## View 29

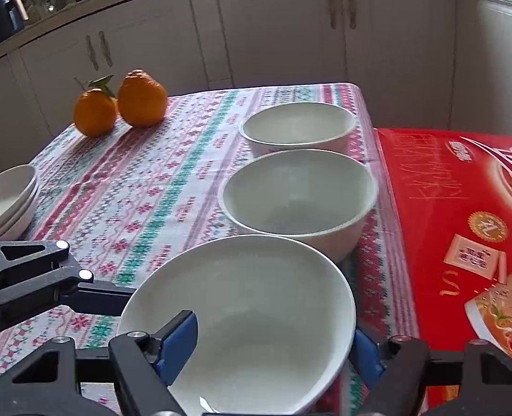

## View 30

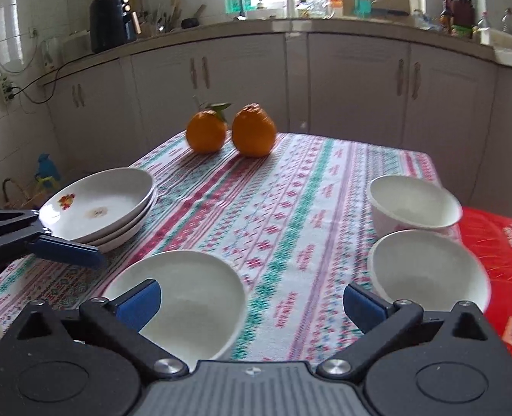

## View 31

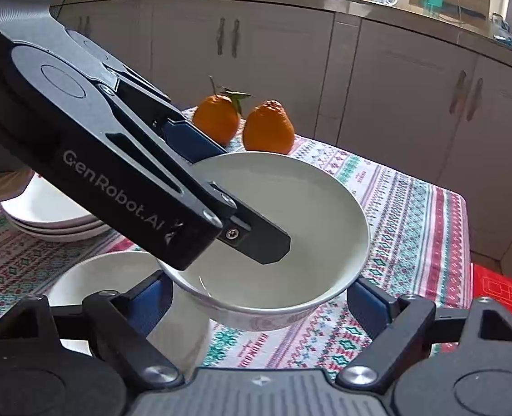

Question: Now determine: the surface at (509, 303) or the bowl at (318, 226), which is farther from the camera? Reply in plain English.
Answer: For the surface at (509, 303) versus the bowl at (318, 226), the deeper object is the surface at (509, 303).

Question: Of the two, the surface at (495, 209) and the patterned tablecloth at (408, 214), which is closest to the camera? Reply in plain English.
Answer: Between the surface at (495, 209) and the patterned tablecloth at (408, 214), the one more in the foreground is the patterned tablecloth at (408, 214).

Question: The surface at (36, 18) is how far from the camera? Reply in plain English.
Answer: Looking through the camera, the surface at (36, 18) is about 10.6 cm away.

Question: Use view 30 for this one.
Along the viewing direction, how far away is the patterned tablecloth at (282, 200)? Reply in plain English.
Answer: The z-distance from the camera to the patterned tablecloth at (282, 200) is 38.7 cm.

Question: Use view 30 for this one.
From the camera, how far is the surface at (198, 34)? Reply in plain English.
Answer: The camera is separated from the surface at (198, 34) by 98.7 cm.

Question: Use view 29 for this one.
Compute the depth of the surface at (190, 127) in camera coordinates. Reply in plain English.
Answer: The surface at (190, 127) has a depth from the camera of 50.3 cm.

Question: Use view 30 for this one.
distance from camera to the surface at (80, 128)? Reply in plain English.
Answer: Measured from the camera, the surface at (80, 128) is 148.8 cm away.

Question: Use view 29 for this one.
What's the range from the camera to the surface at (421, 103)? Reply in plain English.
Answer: The surface at (421, 103) is at a depth of 107.9 cm.

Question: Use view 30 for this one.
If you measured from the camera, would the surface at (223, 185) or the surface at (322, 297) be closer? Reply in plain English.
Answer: Of the surface at (322, 297) and the surface at (223, 185), the one nearer the lens is the surface at (322, 297).

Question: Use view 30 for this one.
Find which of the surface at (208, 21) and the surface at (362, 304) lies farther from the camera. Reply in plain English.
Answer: Checking the surface at (208, 21) against the surface at (362, 304), the farther from the camera turns out to be the surface at (208, 21).

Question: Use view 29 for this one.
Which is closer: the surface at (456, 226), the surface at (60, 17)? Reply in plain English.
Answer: Comparing the surface at (456, 226) and the surface at (60, 17), the smaller distance from the camera belongs to the surface at (456, 226).

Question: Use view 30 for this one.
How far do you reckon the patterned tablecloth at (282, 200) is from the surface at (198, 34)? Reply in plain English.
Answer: Straight-line distance, the patterned tablecloth at (282, 200) to the surface at (198, 34): 95.7 cm.

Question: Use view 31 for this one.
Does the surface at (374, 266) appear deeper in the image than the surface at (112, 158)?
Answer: yes

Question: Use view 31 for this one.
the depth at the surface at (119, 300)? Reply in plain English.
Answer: The estimated depth of the surface at (119, 300) from the camera is 9.8 cm.

